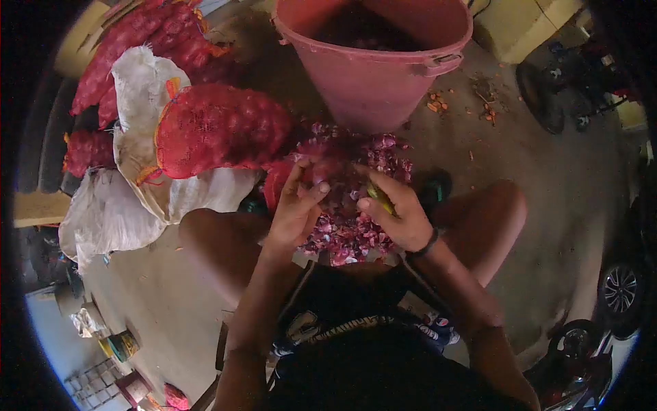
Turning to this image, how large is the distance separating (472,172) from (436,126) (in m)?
0.260

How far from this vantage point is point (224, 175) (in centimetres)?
66.2

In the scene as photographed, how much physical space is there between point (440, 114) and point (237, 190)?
0.928 meters

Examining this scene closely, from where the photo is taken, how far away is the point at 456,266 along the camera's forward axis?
0.905 ft

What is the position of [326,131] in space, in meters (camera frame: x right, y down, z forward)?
(-0.042, -0.326, 0.818)

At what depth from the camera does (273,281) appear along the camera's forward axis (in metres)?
0.315

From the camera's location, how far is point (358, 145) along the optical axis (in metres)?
0.742

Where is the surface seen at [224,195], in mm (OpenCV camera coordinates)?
(-421, -60, 707)

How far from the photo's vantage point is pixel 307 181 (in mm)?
318

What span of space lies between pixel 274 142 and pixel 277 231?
397 millimetres

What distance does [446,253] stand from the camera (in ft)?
0.909

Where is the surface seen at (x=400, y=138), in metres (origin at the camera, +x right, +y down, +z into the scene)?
(0.261, -0.300, 0.803)

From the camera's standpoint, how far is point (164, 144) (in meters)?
0.340

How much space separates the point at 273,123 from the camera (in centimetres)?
57.4

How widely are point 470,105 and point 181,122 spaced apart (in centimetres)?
115.3

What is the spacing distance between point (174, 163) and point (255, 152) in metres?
0.245

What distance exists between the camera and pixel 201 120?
0.369m
